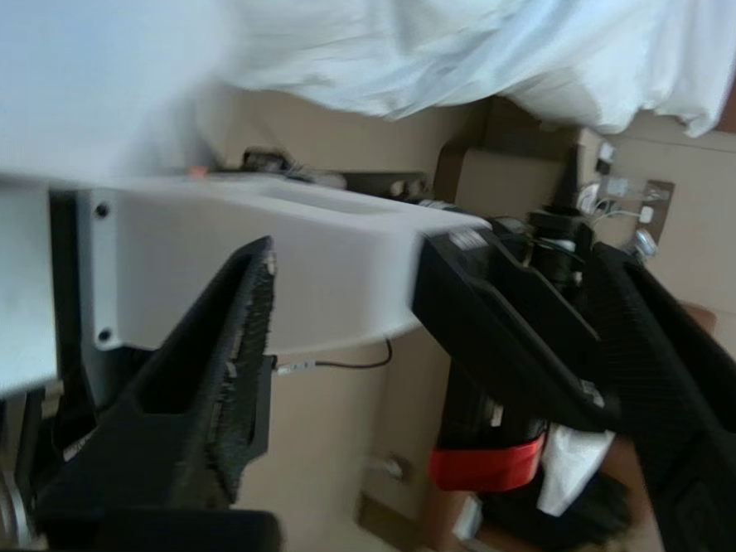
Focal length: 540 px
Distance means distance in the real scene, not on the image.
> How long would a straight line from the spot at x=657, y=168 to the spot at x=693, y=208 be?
15.7 centimeters
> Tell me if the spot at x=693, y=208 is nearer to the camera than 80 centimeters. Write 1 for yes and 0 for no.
0
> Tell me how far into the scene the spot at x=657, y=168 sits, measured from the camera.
160.5 centimeters
